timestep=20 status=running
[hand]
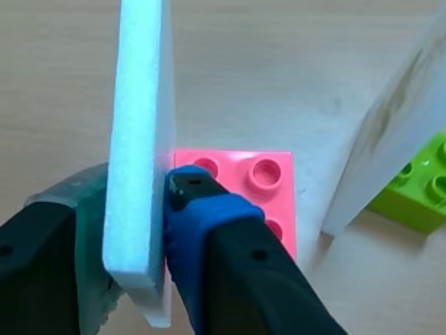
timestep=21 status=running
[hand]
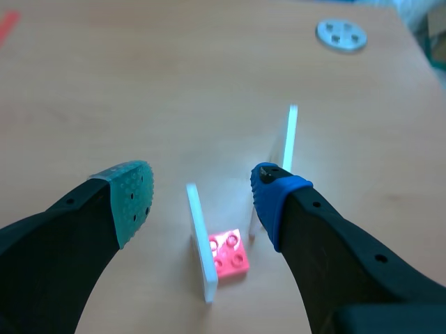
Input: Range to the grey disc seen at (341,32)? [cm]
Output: I'd estimate 43.6 cm.
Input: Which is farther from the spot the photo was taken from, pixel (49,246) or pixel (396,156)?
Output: Looks like pixel (396,156).
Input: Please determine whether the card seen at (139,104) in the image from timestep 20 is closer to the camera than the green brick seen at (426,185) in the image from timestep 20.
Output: yes
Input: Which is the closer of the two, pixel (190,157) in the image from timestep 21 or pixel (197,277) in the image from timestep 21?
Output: Closer: pixel (197,277) in the image from timestep 21
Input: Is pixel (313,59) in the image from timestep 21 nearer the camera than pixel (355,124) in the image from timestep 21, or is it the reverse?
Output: Pixel (355,124) in the image from timestep 21, by the look of it.
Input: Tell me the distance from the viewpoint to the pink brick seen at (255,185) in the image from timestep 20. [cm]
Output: 18.7 cm from the camera.
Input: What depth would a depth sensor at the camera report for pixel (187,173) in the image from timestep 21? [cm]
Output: 27.7 cm.
